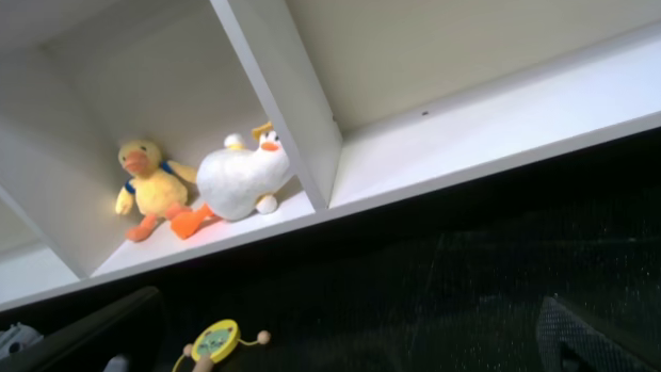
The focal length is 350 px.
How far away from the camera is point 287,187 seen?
38.2cm

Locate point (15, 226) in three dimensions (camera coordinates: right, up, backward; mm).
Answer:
(-611, -79, -674)

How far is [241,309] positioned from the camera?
39.4 centimetres

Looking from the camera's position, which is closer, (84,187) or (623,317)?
(623,317)

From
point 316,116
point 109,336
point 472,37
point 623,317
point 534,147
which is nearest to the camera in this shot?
point 109,336

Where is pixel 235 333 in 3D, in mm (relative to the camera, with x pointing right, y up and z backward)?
(-94, -146, -343)

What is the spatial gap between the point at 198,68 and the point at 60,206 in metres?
0.229

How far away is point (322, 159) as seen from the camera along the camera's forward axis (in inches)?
13.92

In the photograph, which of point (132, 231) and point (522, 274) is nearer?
point (522, 274)

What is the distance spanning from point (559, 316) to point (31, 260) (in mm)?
738

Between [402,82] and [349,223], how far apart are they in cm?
19.3

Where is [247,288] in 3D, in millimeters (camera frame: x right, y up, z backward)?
(-100, -125, -424)

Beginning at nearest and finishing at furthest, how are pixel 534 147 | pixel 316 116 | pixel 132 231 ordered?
pixel 534 147 < pixel 316 116 < pixel 132 231

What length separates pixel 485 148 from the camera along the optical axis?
30.1 cm

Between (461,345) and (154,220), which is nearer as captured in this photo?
(461,345)

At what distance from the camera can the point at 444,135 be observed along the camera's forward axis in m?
0.355

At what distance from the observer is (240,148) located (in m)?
0.372

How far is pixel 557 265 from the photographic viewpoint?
0.278 m

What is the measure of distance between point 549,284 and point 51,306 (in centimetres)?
75.7

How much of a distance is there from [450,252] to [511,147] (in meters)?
0.115

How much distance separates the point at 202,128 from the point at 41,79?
0.632 feet

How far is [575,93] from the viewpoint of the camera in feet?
1.063

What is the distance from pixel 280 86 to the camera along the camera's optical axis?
30.1 centimetres
